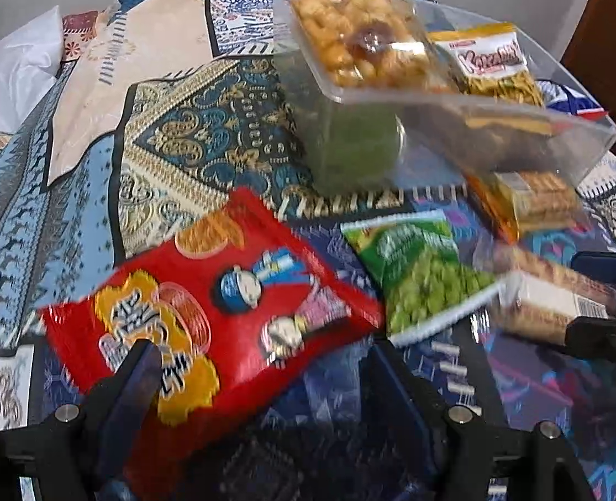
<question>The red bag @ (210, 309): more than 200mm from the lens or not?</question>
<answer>no</answer>
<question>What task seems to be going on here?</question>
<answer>Picking up packaged snacks, perhaps to sort them</answer>
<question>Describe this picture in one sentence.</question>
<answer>A gripper is over a patterned cloth with a red packet, a green packet and other small packages on it, next to a clear plastic container holding more packaged snacks.</answer>
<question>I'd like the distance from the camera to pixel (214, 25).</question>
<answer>303mm</answer>
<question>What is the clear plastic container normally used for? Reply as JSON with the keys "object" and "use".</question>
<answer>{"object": "clear plastic container", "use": "storing and carrying items"}</answer>
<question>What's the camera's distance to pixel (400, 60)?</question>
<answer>122mm</answer>
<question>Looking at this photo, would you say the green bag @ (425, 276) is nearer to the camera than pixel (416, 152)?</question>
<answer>yes</answer>
